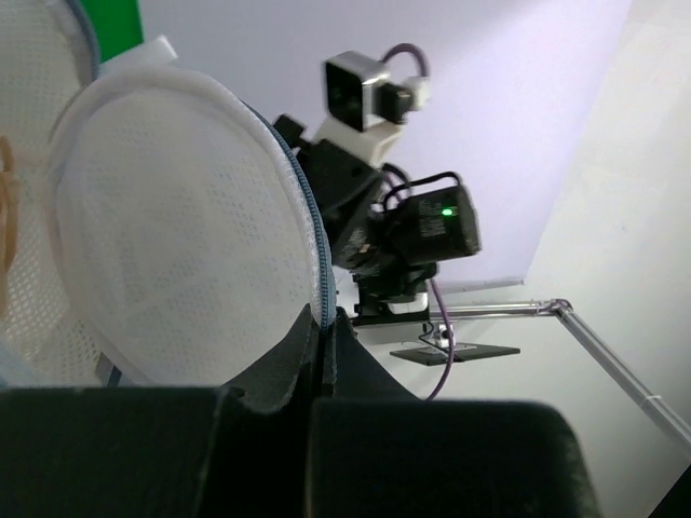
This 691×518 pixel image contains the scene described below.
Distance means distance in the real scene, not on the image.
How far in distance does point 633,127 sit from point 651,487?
1868mm

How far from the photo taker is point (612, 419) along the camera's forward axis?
1580 mm

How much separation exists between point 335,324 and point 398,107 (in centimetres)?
20.9

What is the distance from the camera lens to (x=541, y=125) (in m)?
0.88

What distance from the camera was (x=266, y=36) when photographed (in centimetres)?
67.9

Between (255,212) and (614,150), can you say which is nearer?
(255,212)

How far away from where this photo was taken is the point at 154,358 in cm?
19.2

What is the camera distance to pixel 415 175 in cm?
88.8

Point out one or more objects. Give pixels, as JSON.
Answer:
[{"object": "bra", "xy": [7, 206]}]

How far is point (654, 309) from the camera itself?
1.28 m

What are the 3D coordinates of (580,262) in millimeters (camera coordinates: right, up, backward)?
(645, -3, -1144)

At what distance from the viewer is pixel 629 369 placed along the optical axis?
2.836 ft

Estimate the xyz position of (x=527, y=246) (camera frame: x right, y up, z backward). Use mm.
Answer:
(466, 39, -1068)

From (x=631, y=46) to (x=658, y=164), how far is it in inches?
12.52

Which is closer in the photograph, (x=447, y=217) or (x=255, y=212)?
(x=255, y=212)

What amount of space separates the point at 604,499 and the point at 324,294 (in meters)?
2.45

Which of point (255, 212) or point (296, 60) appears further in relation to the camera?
point (296, 60)

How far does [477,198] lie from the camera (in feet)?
3.11
